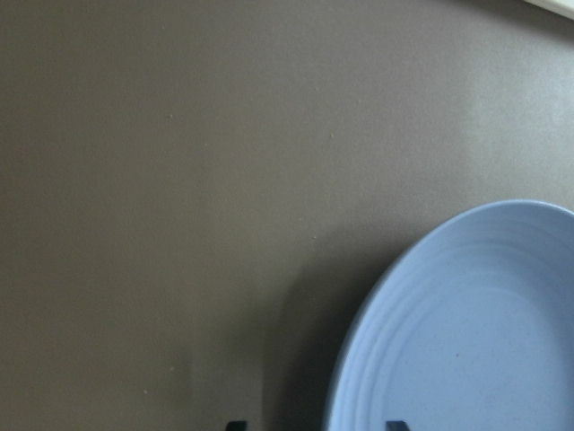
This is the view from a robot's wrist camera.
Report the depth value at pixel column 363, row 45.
22.4 centimeters
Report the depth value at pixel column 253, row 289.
19.4 centimeters
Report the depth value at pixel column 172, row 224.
18.2 centimeters
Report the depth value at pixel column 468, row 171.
24.6 centimeters
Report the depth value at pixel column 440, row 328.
22.6 centimeters
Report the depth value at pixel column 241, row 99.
19.7 centimeters
